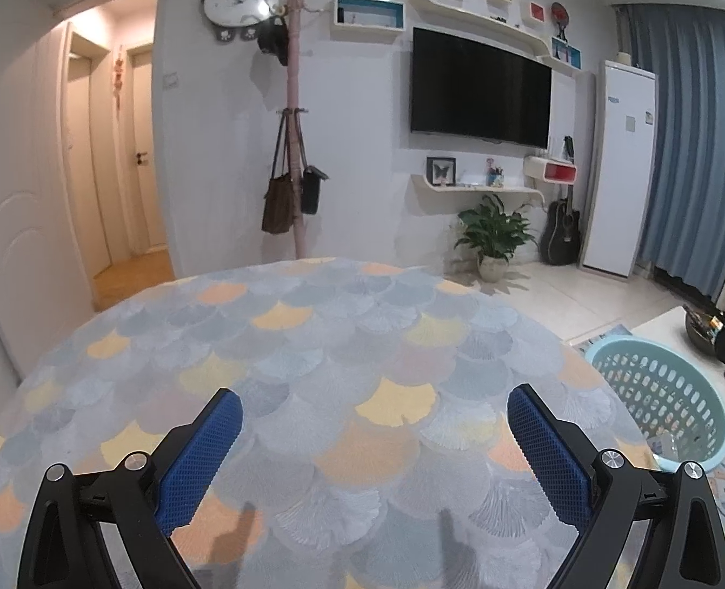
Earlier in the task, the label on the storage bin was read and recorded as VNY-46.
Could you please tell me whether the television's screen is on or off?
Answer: It appears to be off.
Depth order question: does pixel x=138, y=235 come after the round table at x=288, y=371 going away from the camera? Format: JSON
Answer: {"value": true}
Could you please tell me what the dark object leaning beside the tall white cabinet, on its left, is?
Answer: A guitar.
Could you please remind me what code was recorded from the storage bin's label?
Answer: The code recorded from the storage bin's label was VNY-46.
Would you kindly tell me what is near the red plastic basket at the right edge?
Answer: The basket is light blue, not red.
